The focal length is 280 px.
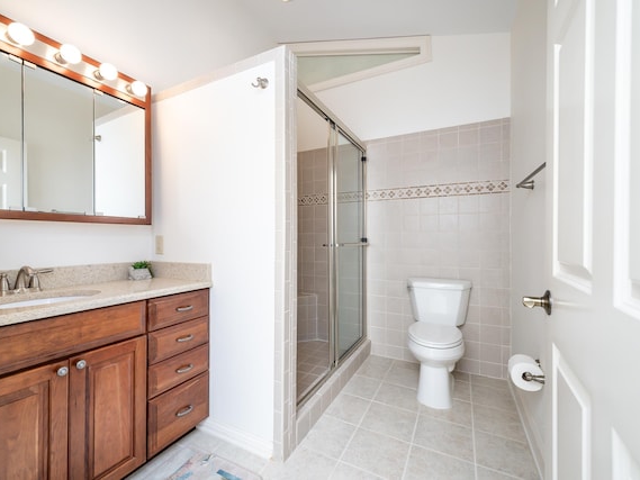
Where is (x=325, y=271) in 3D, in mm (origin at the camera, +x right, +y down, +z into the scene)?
(40, 263, 2348)

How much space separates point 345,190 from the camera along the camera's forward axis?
237 centimetres

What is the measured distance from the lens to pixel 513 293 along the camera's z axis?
7.09 feet

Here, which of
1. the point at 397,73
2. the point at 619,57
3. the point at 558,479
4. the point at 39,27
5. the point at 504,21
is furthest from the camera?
the point at 397,73

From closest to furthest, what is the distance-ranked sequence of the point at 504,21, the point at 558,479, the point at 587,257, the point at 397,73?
1. the point at 587,257
2. the point at 558,479
3. the point at 504,21
4. the point at 397,73

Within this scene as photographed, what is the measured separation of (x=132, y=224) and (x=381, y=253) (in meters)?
2.00

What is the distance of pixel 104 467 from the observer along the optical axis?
1.12 metres

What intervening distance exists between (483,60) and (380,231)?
1.58 metres

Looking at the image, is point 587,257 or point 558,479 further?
point 558,479

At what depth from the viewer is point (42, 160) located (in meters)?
1.35

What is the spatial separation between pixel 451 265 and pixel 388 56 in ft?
6.45

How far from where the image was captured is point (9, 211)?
123 cm

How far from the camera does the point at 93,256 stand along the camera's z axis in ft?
5.20

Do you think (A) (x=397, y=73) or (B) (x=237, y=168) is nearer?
(B) (x=237, y=168)

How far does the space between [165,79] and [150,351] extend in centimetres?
175

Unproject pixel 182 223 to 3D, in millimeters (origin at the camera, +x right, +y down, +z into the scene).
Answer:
(-854, -104, 1708)

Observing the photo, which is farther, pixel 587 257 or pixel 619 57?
pixel 587 257

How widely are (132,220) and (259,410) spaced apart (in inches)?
52.5

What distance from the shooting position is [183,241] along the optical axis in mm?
1702

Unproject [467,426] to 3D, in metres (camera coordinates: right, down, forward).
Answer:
(0.86, 1.10, 1.70)

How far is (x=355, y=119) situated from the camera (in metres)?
2.75

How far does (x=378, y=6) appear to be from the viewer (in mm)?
2173

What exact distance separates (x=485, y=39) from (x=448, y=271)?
1876 mm
